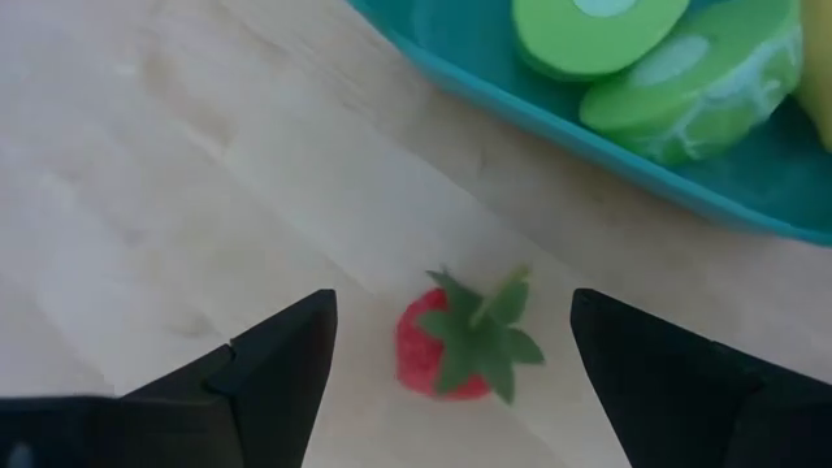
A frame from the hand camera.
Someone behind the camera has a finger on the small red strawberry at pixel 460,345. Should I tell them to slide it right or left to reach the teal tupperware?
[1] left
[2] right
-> 2
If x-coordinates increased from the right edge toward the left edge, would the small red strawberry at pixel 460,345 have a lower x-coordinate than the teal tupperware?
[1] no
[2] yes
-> 1
